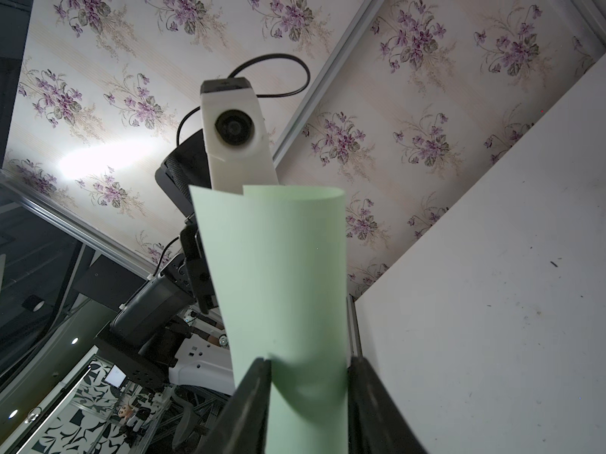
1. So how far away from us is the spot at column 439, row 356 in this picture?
~40.1 centimeters
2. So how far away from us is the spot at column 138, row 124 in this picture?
~59.8 centimeters
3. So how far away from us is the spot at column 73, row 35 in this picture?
~52.8 centimeters
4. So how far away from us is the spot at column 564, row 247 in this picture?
~33.5 centimeters
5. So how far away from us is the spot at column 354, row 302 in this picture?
~71.4 centimeters
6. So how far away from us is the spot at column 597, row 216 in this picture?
~32.3 centimeters
